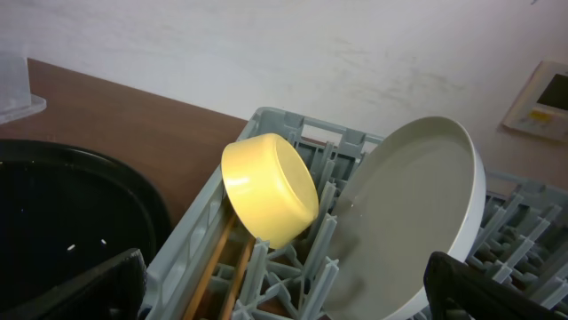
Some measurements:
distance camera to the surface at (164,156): 0.45 m
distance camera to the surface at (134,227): 0.31 m
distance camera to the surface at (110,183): 0.36 m
